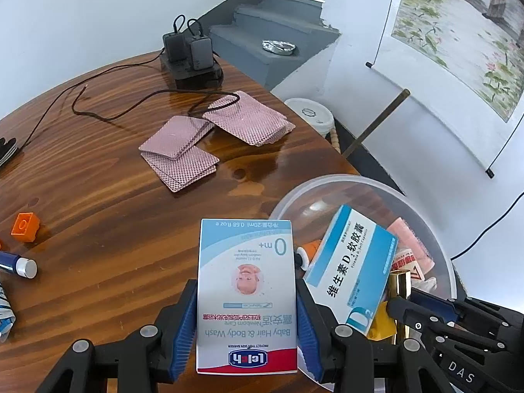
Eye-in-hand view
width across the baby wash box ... 4 cm
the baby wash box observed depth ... 11 cm
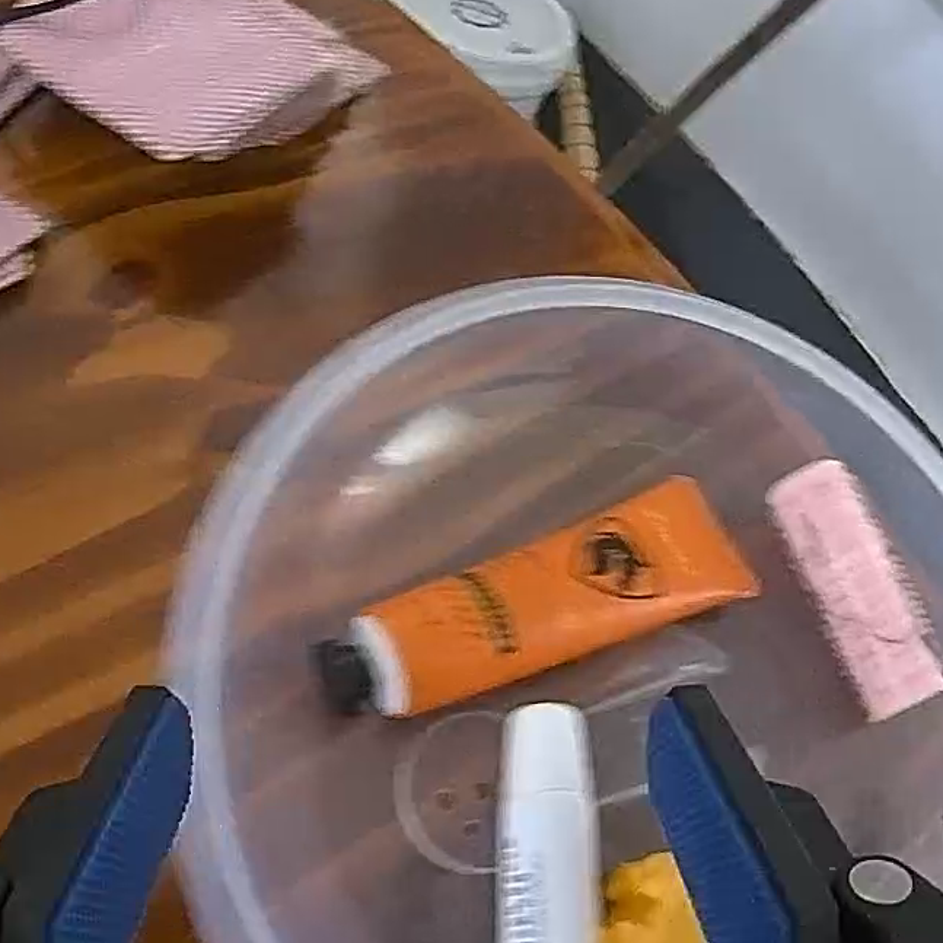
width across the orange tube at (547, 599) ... 3 cm
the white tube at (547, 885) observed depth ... 16 cm
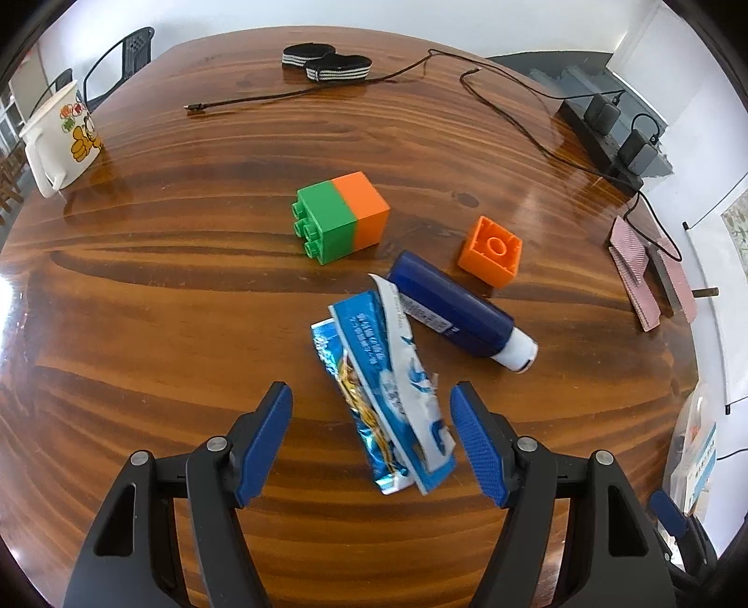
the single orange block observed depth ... 15 cm
